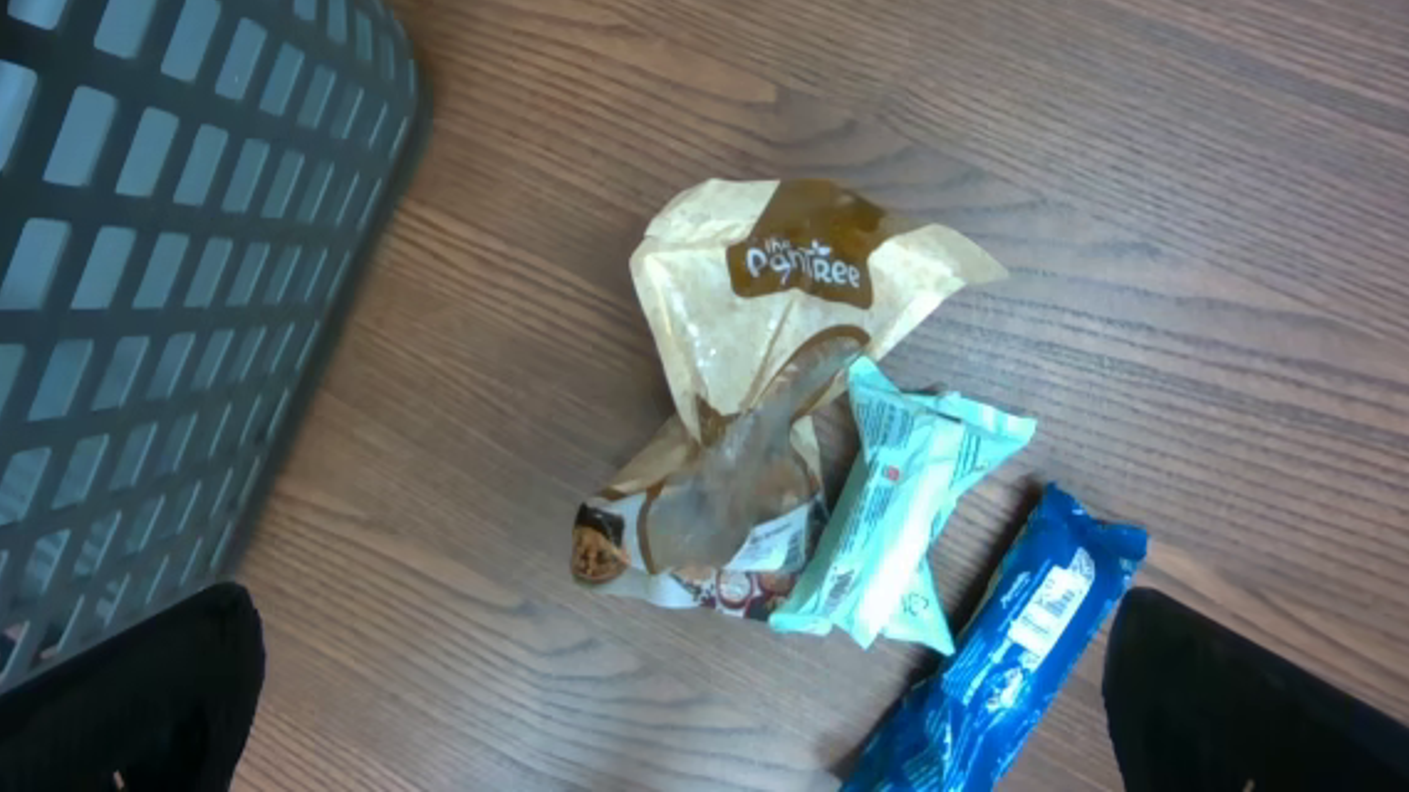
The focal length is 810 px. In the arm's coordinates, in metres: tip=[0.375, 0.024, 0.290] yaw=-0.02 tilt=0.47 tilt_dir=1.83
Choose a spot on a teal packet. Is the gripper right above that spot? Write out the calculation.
Teal packet: pixel (937, 436)
Going straight down, the gripper lands at: (748, 435)
Offset right in the picture ~ 0.077 m
Offset up in the picture ~ -0.002 m
Picture right, in the arm's axes = (cos(yaw), sin(yaw)) = (cos(-0.02), sin(-0.02)) = (1.000, -0.020)
Picture up, in the arm's axes = (-sin(yaw), cos(yaw)) = (0.020, 1.000)
Move = offset right * picture right + offset up * picture up = 0.077 * (1.000, -0.020) + (-0.002) * (0.020, 1.000) = (0.077, -0.004) m
Goal = tip + move = (0.375, 0.024) + (0.077, -0.004) = (0.452, 0.020) m
Distance to move = sqrt(0.077**2 + (-0.004)**2) = 0.077 m
Lined up (within 0.02 m)? 0.077 >= 0.02, so no
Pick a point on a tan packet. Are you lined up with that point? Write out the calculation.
Tan packet: pixel (788, 280)
Going straight down, the gripper lands at: (748, 435)
Offset right in the picture ~ 0.015 m
Offset up in the picture ~ 0.060 m
Picture right, in the arm's axes = (cos(yaw), sin(yaw)) = (cos(-0.02), sin(-0.02)) = (1.000, -0.020)
Picture up, in the arm's axes = (-sin(yaw), cos(yaw)) = (0.020, 1.000)
Move = offset right * picture right + offset up * picture up = 0.015 * (1.000, -0.020) + 0.060 * (0.020, 1.000) = (0.016, 0.060) m
Goal = tip + move = (0.375, 0.024) + (0.016, 0.060) = (0.391, 0.084) m
Distance to move = sqrt(0.016**2 + 0.060**2) = 0.062 m
Lined up (within 0.02 m)? 0.062 >= 0.02, so no
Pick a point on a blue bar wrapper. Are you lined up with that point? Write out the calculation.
Blue bar wrapper: pixel (954, 731)
Going straight down, the gripper lands at: (748, 435)
Offset right in the picture ~ 0.089 m
Offset up in the picture ~ -0.128 m
Picture right, in the arm's axes = (cos(yaw), sin(yaw)) = (cos(-0.02), sin(-0.02)) = (1.000, -0.020)
Picture up, in the arm's axes = (-sin(yaw), cos(yaw)) = (0.020, 1.000)
Move = offset right * picture right + offset up * picture up = 0.089 * (1.000, -0.020) + (-0.128) * (0.020, 1.000) = (0.086, -0.130) m
Goal = tip + move = (0.375, 0.024) + (0.086, -0.130) = (0.461, -0.106) m
Distance to move = sqrt(0.086**2 + (-0.130)**2) = 0.156 m
Lined up (within 0.02 m)? 0.156 >= 0.02, so no
